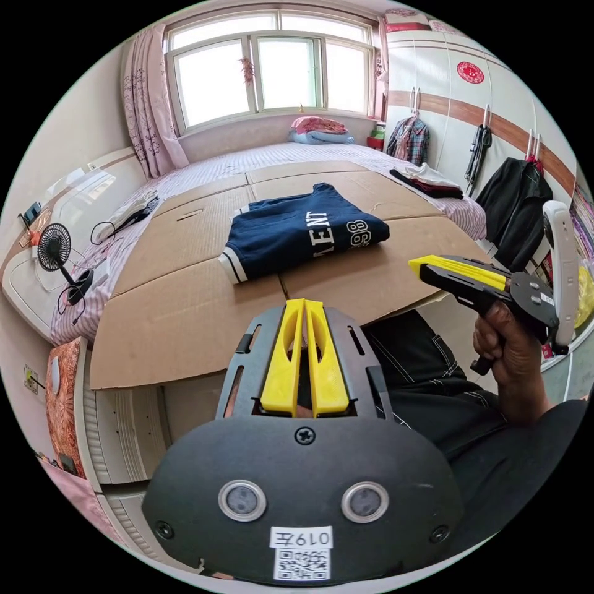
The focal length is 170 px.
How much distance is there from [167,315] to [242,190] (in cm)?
59.5

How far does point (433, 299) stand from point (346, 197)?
17.57 inches

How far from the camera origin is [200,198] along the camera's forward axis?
0.634 meters

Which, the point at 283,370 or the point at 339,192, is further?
the point at 339,192

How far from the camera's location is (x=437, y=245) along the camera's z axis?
1.278ft

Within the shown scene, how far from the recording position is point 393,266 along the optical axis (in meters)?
0.338

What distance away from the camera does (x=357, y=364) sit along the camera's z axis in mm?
78

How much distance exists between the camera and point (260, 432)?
0.047m

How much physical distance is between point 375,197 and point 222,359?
68.8 centimetres

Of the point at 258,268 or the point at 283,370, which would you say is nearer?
the point at 283,370

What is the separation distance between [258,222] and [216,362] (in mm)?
303

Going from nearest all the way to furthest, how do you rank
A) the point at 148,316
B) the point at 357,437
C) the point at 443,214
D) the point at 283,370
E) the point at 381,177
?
the point at 357,437
the point at 283,370
the point at 148,316
the point at 443,214
the point at 381,177

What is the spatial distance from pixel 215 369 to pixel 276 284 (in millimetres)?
181

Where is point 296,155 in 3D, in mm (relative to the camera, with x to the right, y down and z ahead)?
(-33, -1193, 1122)

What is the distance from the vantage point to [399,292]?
0.301 meters

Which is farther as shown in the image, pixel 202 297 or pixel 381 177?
pixel 381 177

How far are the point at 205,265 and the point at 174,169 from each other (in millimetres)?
2437

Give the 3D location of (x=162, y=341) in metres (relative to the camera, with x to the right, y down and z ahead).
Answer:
(-0.257, 0.072, 0.259)

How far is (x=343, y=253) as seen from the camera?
36.2 cm

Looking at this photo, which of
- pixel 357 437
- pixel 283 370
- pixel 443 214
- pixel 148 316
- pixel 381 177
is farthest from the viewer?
pixel 381 177

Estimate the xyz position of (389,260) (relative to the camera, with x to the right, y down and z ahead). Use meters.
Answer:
(0.195, -0.092, 0.349)

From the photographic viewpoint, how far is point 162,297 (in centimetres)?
31.8

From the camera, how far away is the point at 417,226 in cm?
43.7
